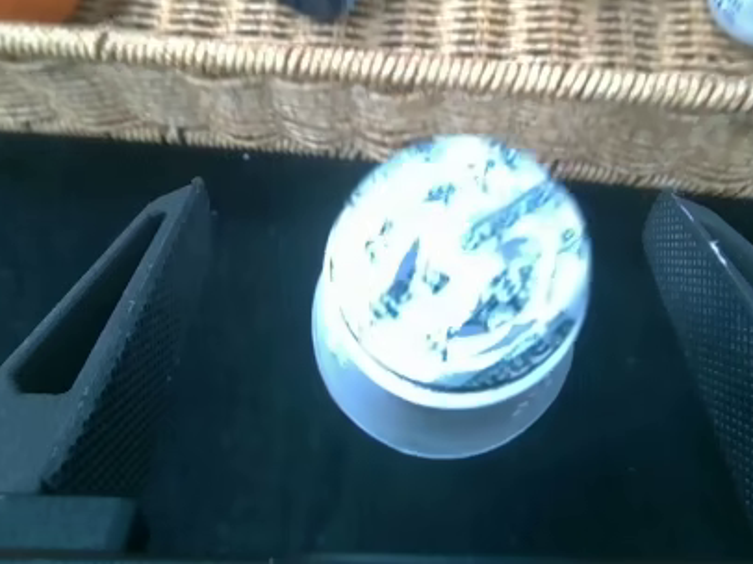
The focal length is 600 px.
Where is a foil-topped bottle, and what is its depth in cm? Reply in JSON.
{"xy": [451, 295], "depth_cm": 6.7}
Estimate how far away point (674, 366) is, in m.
0.200
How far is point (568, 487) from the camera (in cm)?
19.0
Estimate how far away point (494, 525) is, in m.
0.188
